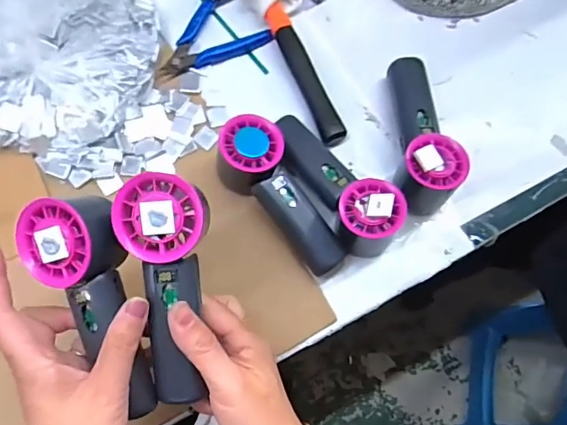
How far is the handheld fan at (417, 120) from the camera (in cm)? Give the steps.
Endpoints: (387, 71), (449, 198)
Actual size ≈ 13.6 cm
Size in pixels = √((449 - 387)² + (198 - 71)²) = 141 px
Focal length ≈ 480 px
Distance = focal length · actual size / size in pixels = 480 · 13.6 / 141 = 46.3 cm
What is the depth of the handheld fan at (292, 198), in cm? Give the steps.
Endpoints: (220, 129), (346, 254)
Actual size ≈ 16.3 cm
Size in pixels = √((346 - 220)² + (254 - 129)²) = 177 px
Distance = focal length · actual size / size in pixels = 480 · 16.3 / 177 = 44.2 cm
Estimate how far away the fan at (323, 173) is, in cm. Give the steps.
Endpoints: (276, 124), (407, 213)
Actual size ≈ 14.6 cm
Size in pixels = √((407 - 276)² + (213 - 124)²) = 158 px
Distance = focal length · actual size / size in pixels = 480 · 14.6 / 158 = 44.4 cm
